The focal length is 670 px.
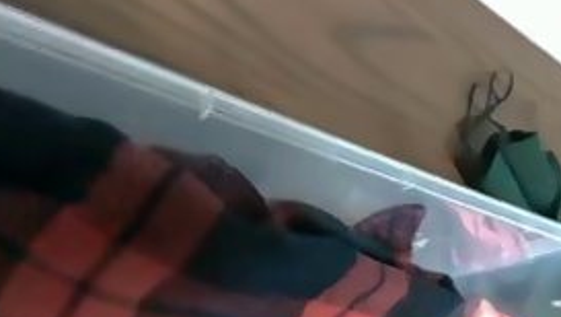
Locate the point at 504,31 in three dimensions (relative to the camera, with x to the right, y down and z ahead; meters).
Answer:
(0.196, -0.112, 0.573)

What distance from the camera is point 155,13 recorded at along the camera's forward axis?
345 mm

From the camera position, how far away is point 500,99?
53.6cm

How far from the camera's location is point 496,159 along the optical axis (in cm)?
44.4

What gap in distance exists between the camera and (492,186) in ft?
1.429

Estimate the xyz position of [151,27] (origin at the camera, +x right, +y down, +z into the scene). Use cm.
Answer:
(-5.9, -6.1, 34.1)

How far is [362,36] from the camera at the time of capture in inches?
17.47

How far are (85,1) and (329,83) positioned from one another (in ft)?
0.482

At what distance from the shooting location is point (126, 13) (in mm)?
335

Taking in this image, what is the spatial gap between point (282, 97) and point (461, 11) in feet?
0.730

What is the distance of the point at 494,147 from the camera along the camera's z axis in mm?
456

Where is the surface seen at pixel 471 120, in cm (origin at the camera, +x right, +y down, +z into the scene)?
(14.8, -3.0, 50.5)

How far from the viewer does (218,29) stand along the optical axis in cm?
36.8

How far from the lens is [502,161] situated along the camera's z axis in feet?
1.450
